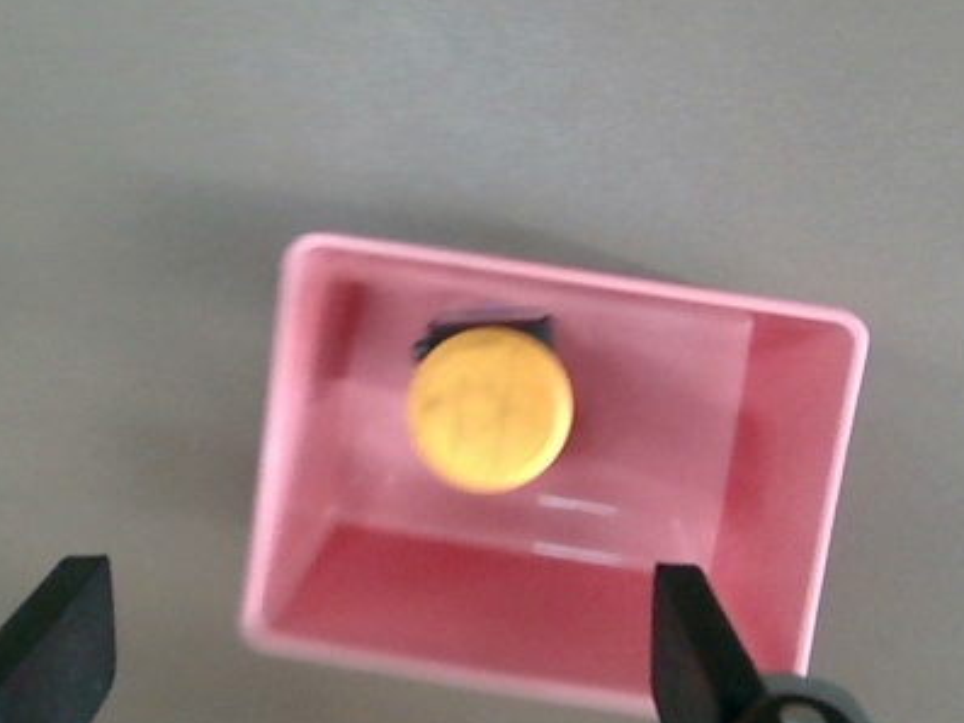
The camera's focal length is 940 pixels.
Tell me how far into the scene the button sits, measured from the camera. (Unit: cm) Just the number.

22.4

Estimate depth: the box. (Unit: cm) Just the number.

24.9

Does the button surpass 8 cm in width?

No

